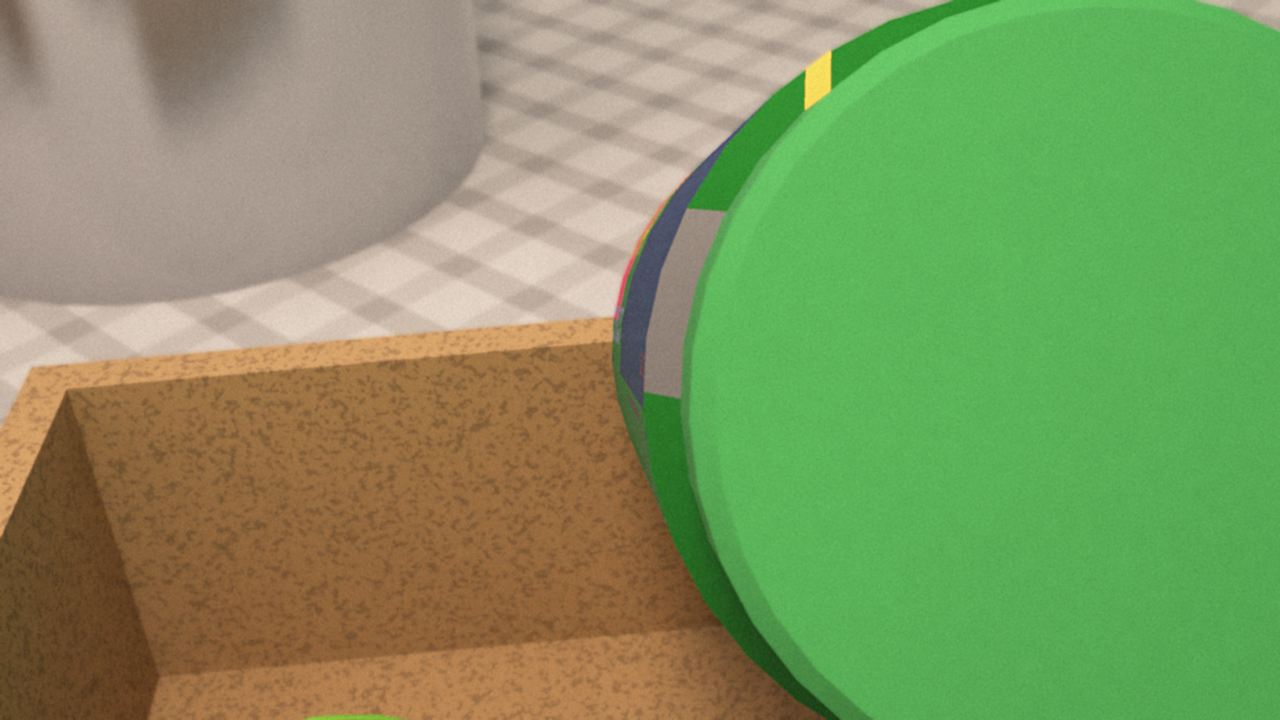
[request] What is the distance between the camera and the point at (x=936, y=111)?
[reply] 133 millimeters.
[request] Say whether the point at (x=920, y=394) sits closer to the lens than the point at (x=102, y=169) does. (Y/N)
[reply] Y.
[request] Is the distance from the camera to the point at (x=1031, y=103) smaller than the distance from the camera to the point at (x=917, y=3)? (Y/N)
[reply] Y.
[request] distance camera the point at (x=1148, y=14)
[reply] 134 millimeters.
[request] I want to know how far the point at (x=920, y=394) is from the point at (x=1148, y=14).
[reply] 38 millimeters.
[request] What's the spatial distance between the point at (x=936, y=111) and the point at (x=1031, y=103)?
[reply] 8 millimeters.
[request] What is the depth value of the point at (x=238, y=528)?
[reply] 298 millimeters.
[request] What's the spatial distance between the point at (x=917, y=3) and the point at (x=238, y=528)?
[reply] 412 millimeters.
